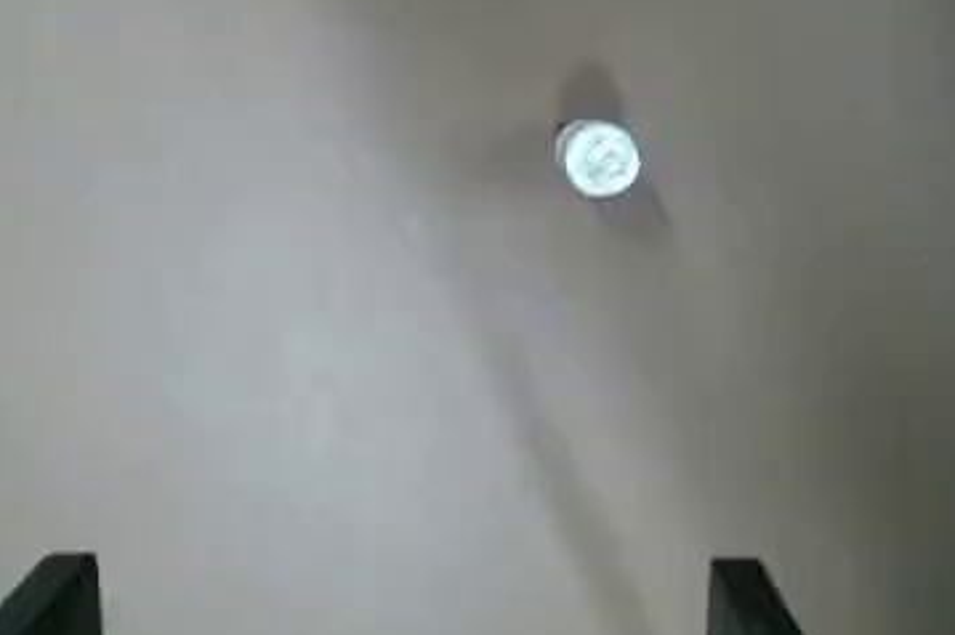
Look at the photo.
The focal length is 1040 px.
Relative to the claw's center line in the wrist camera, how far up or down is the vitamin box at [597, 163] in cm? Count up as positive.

4.5

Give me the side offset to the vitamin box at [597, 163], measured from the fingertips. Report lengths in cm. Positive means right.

6.3

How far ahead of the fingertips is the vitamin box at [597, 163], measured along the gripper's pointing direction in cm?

32.8

